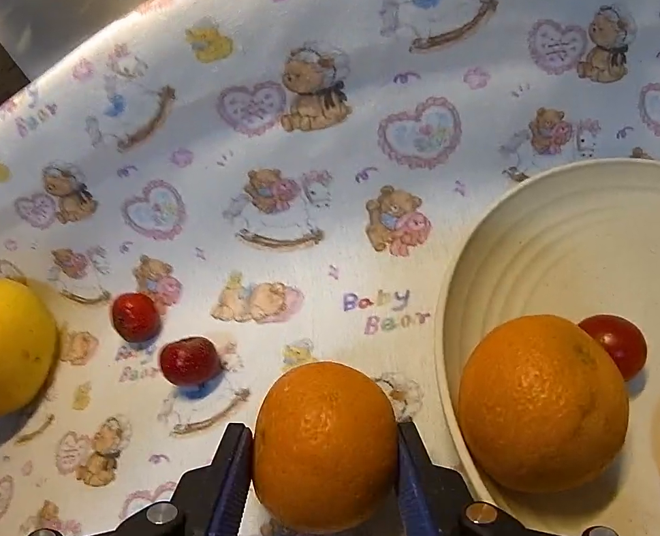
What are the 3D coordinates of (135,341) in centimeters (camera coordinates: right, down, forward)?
(-10.5, 3.7, 20.5)

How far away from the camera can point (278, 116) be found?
0.167 m

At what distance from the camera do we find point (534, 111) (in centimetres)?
16.1

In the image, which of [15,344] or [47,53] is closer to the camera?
[47,53]

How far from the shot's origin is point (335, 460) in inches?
3.62

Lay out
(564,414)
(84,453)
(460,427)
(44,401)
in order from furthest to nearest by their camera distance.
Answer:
(44,401)
(84,453)
(460,427)
(564,414)

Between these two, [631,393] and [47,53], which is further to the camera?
[47,53]

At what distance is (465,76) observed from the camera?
0.154 meters

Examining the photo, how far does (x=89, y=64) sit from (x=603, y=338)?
0.218 metres

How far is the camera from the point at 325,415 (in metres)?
0.098

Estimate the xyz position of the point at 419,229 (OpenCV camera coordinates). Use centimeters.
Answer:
(4.2, -1.9, 19.6)

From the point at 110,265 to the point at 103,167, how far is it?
0.214 ft

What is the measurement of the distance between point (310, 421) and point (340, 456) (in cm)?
1.1

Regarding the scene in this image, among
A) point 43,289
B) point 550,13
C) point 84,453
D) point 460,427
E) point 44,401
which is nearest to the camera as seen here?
point 460,427

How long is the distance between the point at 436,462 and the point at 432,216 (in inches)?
4.46

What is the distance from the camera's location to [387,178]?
187mm

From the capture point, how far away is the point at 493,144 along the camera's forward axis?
17.3 cm

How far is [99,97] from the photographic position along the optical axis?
0.151 meters

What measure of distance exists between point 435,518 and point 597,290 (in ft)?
0.397

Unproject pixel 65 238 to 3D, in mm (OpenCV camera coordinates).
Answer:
(-149, -21, 204)

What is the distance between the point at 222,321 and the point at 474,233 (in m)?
0.127

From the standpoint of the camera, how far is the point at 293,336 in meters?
0.184

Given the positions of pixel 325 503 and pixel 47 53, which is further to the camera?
pixel 47 53
